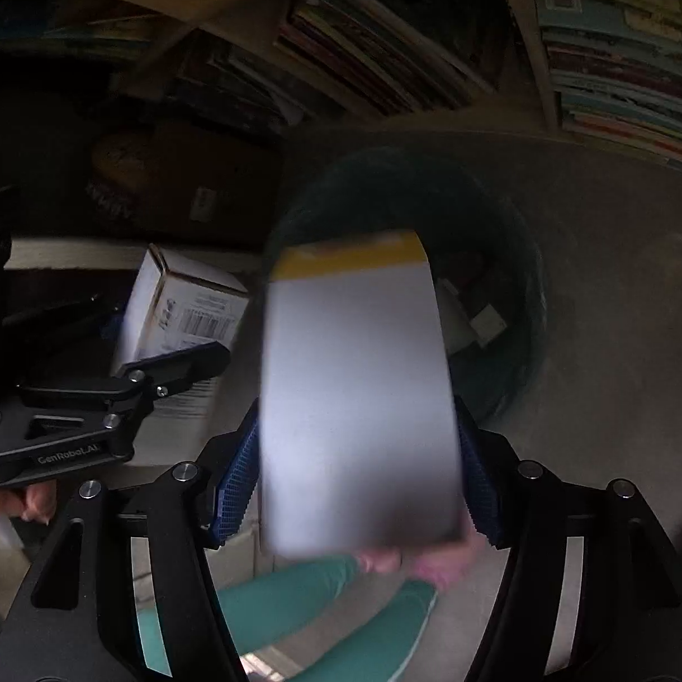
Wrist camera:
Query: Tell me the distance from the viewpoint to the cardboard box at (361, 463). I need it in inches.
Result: 3.7 in.
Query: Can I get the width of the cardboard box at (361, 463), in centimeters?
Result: 6.0 cm.
